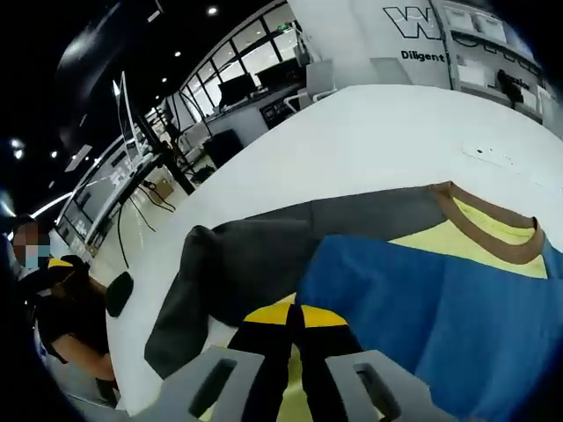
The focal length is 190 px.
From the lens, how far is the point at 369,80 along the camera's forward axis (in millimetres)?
1680

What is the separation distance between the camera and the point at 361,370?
0.047 metres
